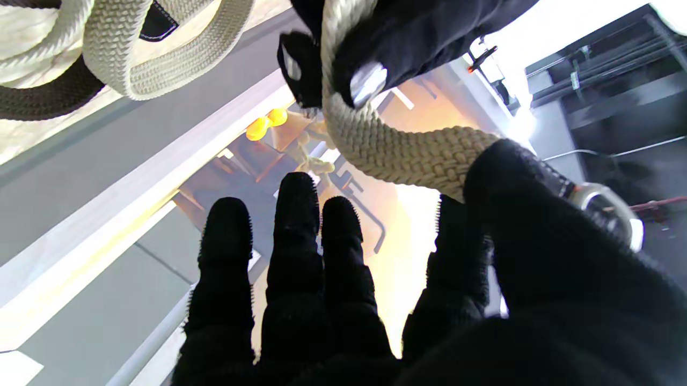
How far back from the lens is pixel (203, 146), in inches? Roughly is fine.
17 in

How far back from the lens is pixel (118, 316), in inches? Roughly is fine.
13 in

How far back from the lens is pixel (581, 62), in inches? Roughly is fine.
138 in

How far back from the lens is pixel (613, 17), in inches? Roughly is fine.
128 in

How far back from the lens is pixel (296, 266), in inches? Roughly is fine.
4 in

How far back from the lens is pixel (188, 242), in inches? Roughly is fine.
15 in

